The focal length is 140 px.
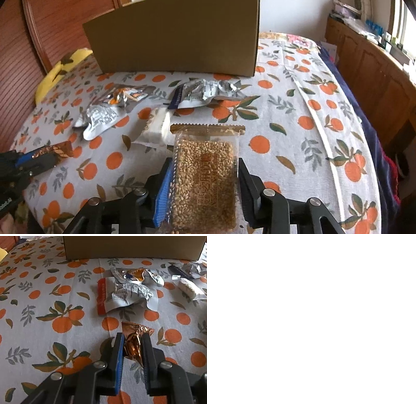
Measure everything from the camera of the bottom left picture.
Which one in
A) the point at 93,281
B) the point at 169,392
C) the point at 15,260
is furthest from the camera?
the point at 15,260

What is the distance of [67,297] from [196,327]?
181 millimetres

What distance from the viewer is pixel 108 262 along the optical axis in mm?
255

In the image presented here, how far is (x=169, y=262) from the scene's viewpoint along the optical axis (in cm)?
25.6

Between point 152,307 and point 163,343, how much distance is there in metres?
0.047

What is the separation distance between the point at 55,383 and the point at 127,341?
0.230 feet

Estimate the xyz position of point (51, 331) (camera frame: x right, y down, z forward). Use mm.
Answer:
(-63, 15, 164)

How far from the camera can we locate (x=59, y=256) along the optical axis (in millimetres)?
279

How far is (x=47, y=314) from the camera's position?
0.590 feet

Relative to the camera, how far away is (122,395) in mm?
117

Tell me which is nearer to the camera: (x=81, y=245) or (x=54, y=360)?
(x=54, y=360)

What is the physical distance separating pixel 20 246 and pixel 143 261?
14.89 inches

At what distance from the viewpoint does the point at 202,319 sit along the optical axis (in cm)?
16.2

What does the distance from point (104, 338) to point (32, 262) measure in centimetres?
24.3

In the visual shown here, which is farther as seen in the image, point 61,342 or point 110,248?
point 110,248

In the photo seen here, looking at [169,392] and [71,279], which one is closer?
[169,392]

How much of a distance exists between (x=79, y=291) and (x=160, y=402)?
173 millimetres

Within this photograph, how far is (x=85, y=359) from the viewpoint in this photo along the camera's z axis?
14.2cm

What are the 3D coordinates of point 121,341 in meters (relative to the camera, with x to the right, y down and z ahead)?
(0.012, 0.016, 0.102)

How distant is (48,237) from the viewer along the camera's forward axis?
367 mm

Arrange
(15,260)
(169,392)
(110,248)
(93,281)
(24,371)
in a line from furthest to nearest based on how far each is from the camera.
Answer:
(15,260), (110,248), (93,281), (24,371), (169,392)

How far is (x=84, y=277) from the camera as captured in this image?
0.226 meters

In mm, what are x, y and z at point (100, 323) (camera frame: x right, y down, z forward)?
(-3, 5, 169)
